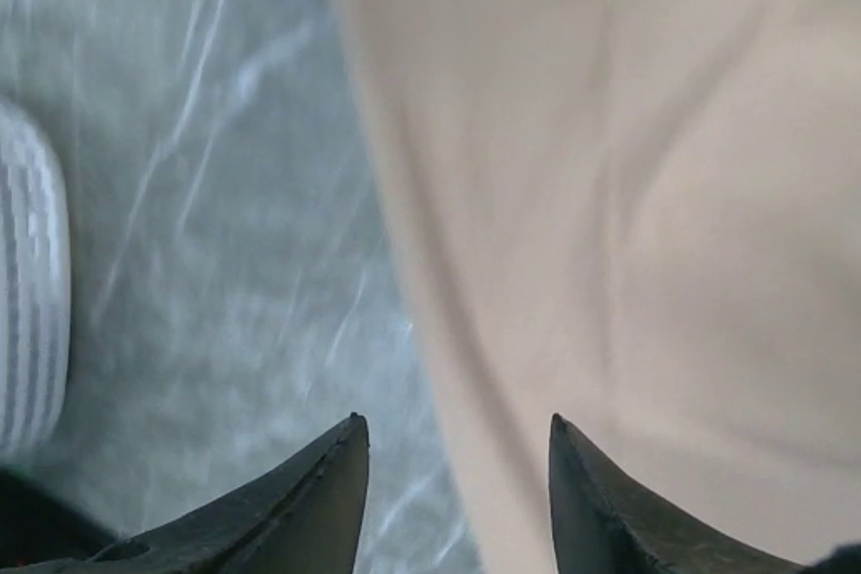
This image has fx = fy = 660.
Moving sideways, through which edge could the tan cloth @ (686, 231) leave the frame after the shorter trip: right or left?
right

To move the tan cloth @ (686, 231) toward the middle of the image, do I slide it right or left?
left

